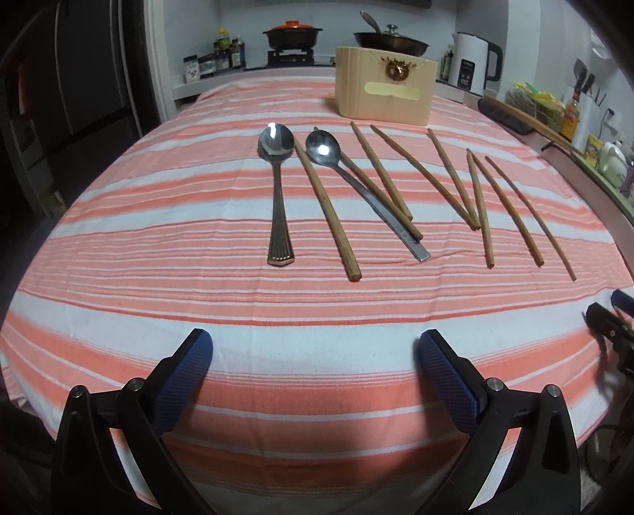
Looking through the camera, the surface at <168, 432> is about 7.5 cm away.
By my estimate, the surface at <253, 243> is 15.6 cm from the camera.
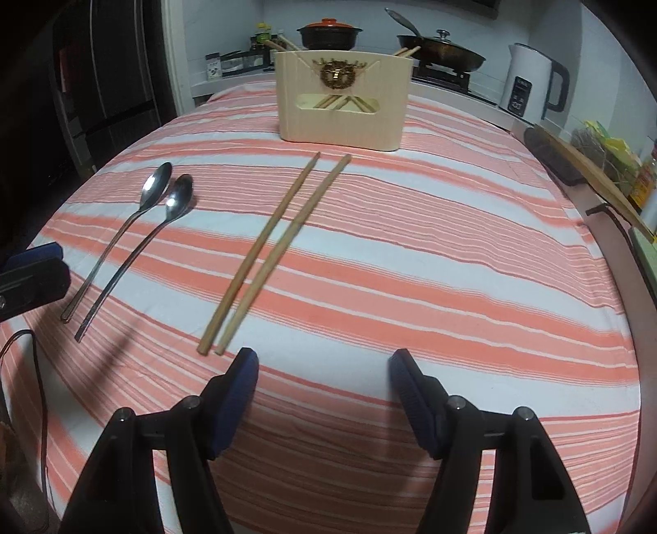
Looking through the camera, the surface at <338, 238> is about 17.6 cm away.
By my estimate, the surface at <219, 423> is 6.7 cm from the camera.
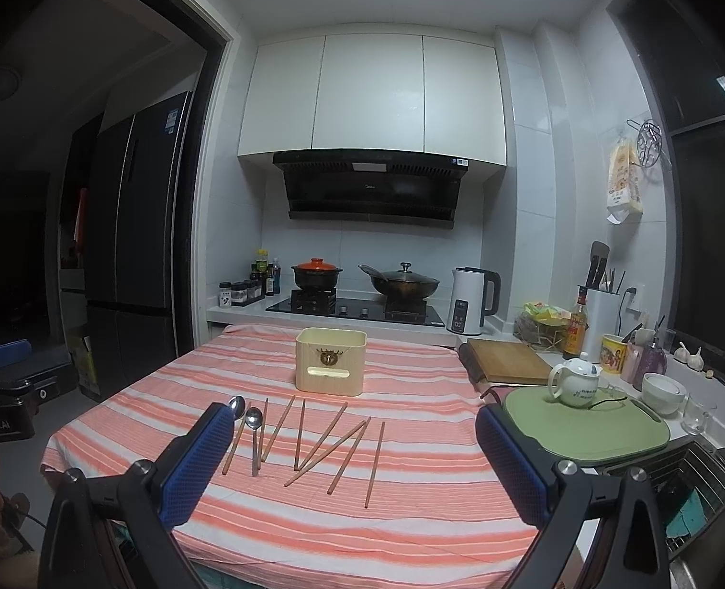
Looking through the camera, the surface at <185, 338> is about 110.8 cm away.
By my estimate, the surface at <561, 137> is 89.8 cm from the camera.
